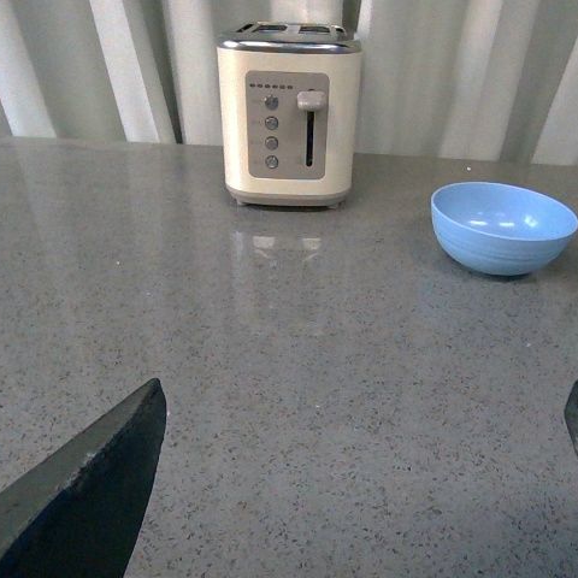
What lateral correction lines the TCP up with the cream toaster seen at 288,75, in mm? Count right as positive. -36
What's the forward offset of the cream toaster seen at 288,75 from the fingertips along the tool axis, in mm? 444
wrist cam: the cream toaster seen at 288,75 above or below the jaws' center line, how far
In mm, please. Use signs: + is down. -22
